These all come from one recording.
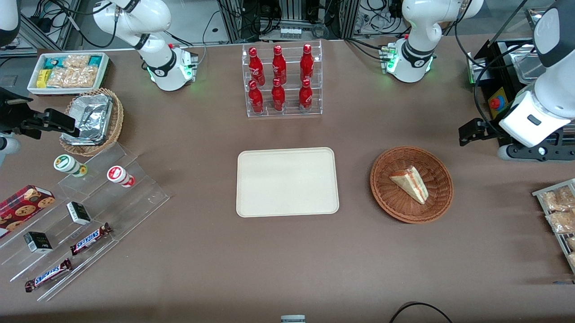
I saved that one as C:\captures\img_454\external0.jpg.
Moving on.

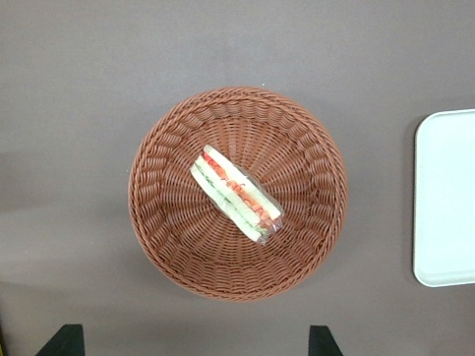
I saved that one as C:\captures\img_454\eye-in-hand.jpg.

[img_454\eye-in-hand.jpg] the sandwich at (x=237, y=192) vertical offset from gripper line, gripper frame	Up: 21 mm
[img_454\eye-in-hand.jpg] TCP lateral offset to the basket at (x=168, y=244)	Left: 72 mm
